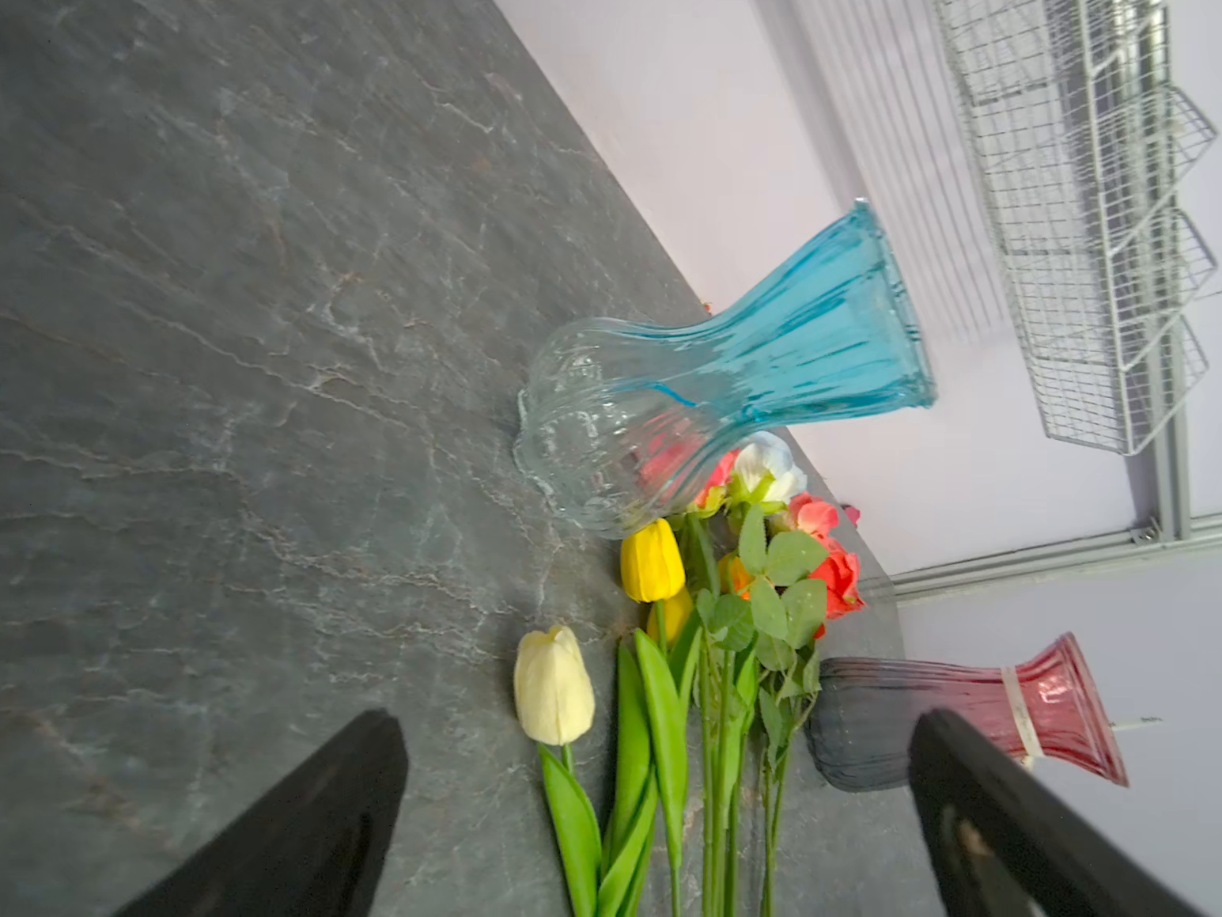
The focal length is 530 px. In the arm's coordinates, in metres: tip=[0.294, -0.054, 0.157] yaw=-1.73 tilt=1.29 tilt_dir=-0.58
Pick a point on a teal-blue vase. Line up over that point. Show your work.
Teal-blue vase: at (638, 397)
Spot straight below the gripper: (271, 776)
Error right in the image: about 0.067 m
Error up in the image: about 0.139 m
Image right, in the arm's axes = (cos(yaw), sin(yaw)) = (cos(-1.73), sin(-1.73)) = (-0.159, -0.987)
Image up, in the arm's axes = (-sin(yaw), cos(yaw)) = (0.987, -0.159)
Move = error right * image right + error up * image up = 0.067 * (-0.159, -0.987) + 0.139 * (0.987, -0.159) = (0.127, -0.088) m
New position = tip + move = (0.294, -0.054) + (0.127, -0.088) = (0.421, -0.142) m
Length of the move = sqrt(0.127^2 + (-0.088)^2) = 0.155 m
Lined up before moving (within 0.02 m)? 0.155 >= 0.02, so no
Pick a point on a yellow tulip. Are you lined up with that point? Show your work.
Yellow tulip: at (554, 691)
Spot straight below the gripper: (271, 776)
Error right in the image: about 0.087 m
Error up in the image: about 0.032 m
Image right, in the arm's axes = (cos(yaw), sin(yaw)) = (cos(-1.73), sin(-1.73)) = (-0.159, -0.987)
Image up, in the arm's axes = (-sin(yaw), cos(yaw)) = (0.987, -0.159)
Move = error right * image right + error up * image up = 0.087 * (-0.159, -0.987) + 0.032 * (0.987, -0.159) = (0.018, -0.091) m
New position = tip + move = (0.294, -0.054) + (0.018, -0.091) = (0.312, -0.145) m
Length of the move = sqrt(0.018^2 + (-0.091)^2) = 0.093 m
Lined up (within 0.02 m)? 0.093 >= 0.02, so no
